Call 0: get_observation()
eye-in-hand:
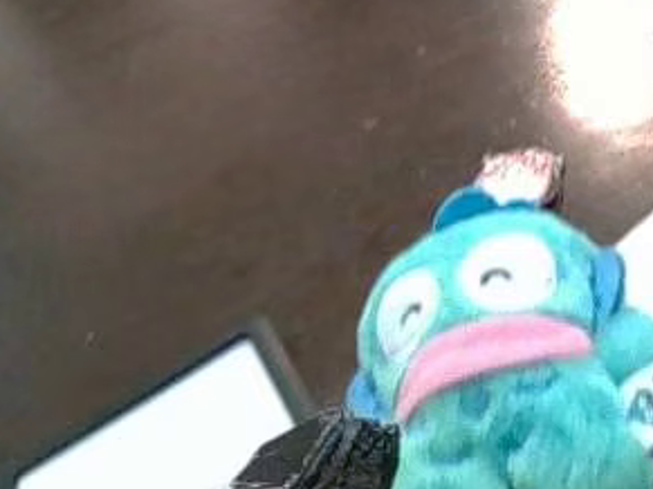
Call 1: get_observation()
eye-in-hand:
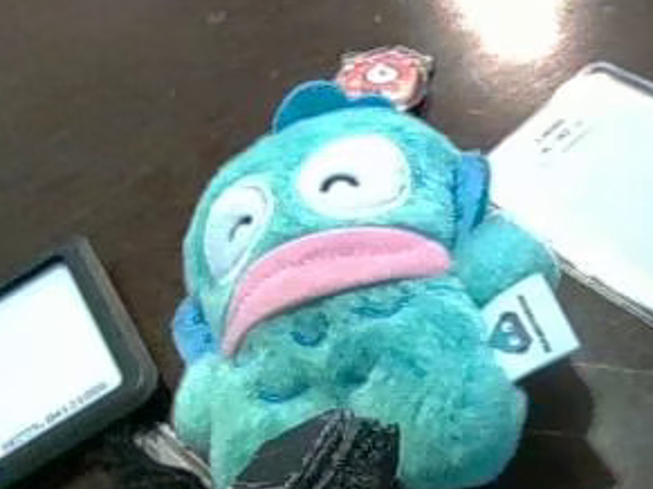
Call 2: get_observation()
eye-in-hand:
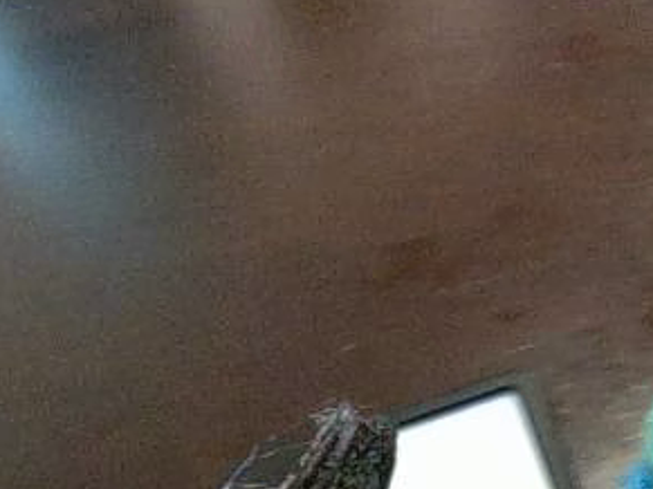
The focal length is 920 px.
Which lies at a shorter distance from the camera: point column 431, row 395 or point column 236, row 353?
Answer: point column 431, row 395
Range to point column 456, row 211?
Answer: 350 mm
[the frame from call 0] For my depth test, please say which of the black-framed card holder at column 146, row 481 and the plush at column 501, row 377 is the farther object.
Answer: the black-framed card holder
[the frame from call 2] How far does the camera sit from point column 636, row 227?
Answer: 310 mm
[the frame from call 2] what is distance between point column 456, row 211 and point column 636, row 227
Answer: 70 mm
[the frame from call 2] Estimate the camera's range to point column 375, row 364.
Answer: 292 mm
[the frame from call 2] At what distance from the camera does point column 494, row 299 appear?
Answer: 301 mm
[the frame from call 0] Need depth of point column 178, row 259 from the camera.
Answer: 337 mm
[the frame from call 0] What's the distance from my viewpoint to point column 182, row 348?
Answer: 297 mm
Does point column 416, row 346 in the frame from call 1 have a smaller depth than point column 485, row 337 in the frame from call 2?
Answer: yes
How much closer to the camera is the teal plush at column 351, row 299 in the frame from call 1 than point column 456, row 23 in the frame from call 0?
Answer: 213 mm
